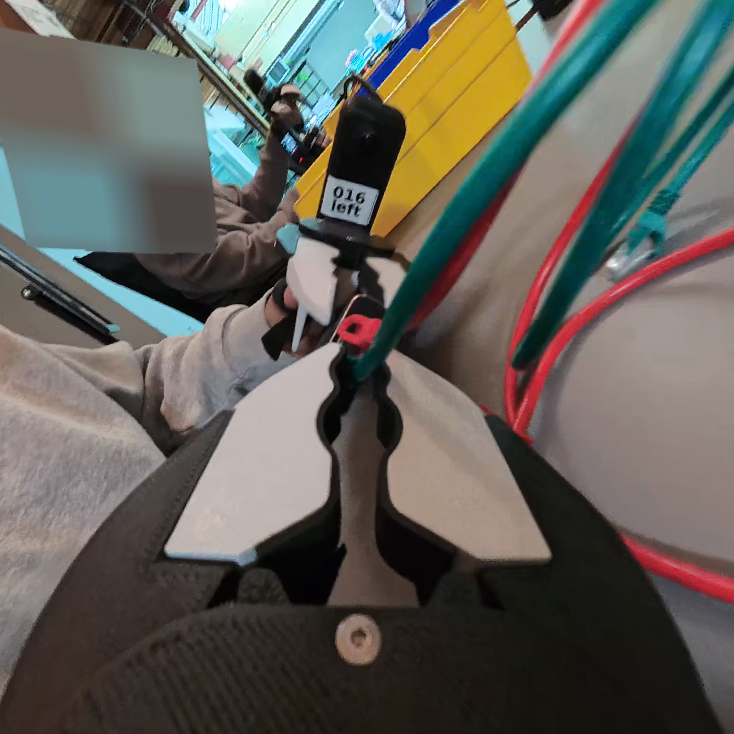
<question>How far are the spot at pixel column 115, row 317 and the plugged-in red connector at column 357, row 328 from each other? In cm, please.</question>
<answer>423.2 centimeters</answer>
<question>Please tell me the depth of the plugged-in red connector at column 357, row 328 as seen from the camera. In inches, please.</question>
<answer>5.6 inches</answer>
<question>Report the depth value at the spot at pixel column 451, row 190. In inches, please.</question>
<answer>16.4 inches</answer>
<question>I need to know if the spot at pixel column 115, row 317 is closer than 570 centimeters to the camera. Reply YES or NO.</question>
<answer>YES</answer>
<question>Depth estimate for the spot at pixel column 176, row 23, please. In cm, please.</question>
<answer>500.9 centimeters</answer>
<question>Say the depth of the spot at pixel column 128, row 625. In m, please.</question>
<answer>0.054 meters</answer>
